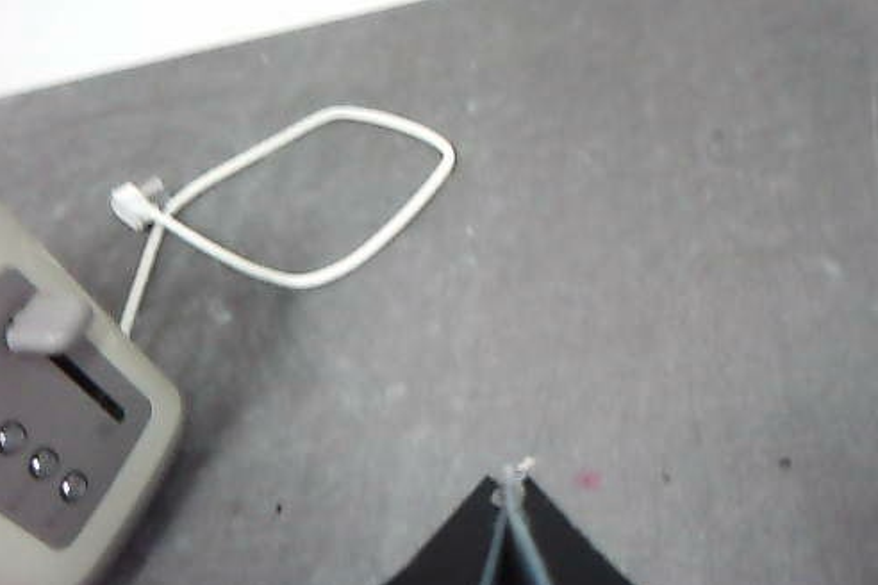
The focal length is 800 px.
<question>Find: distance between gripper tips and the button at pixel (13, 436). (in millimetres)</question>
<answer>About 293 mm straight-line.</answer>
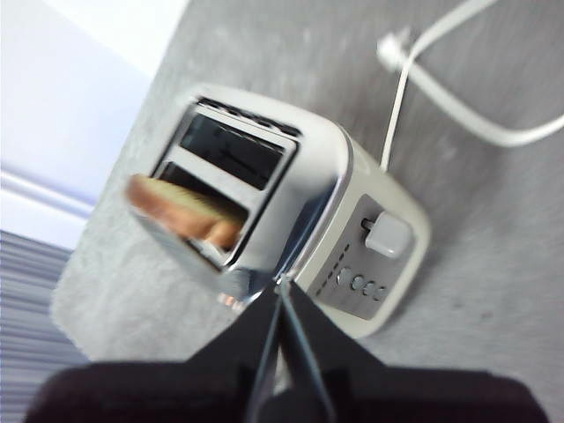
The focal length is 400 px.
<question>Find: distance between gripper tips and the button at pixel (389, 238). (in millimetres)</question>
<answer>About 145 mm straight-line.</answer>
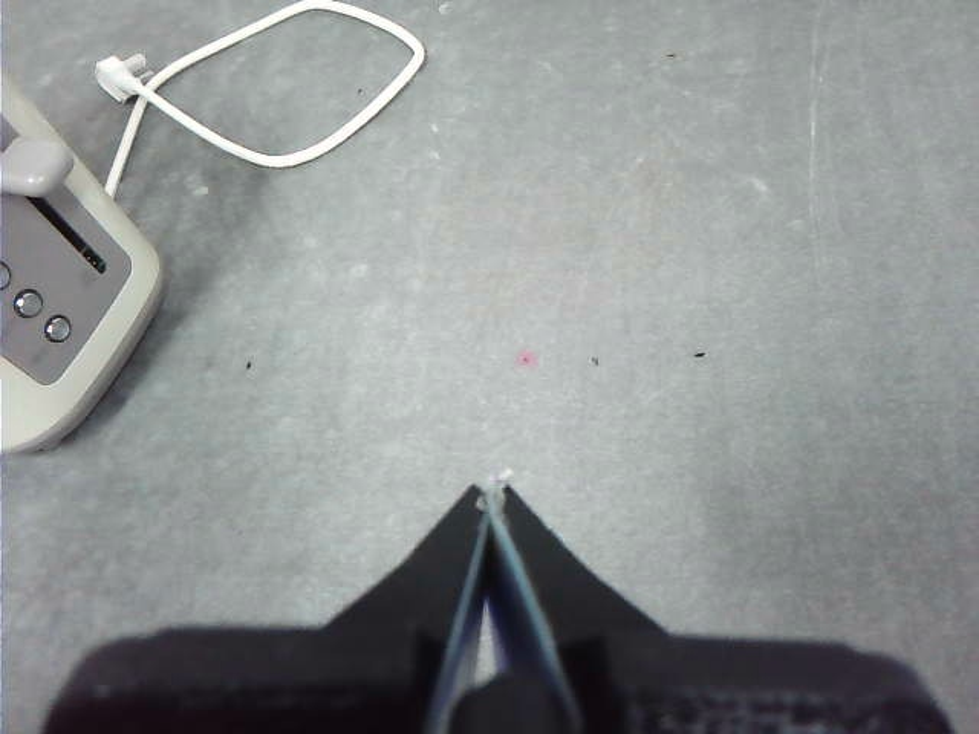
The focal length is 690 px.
<question>Find: distance between gripper tips and the button at pixel (28, 302). (in millimetres)</question>
<answer>About 296 mm straight-line.</answer>
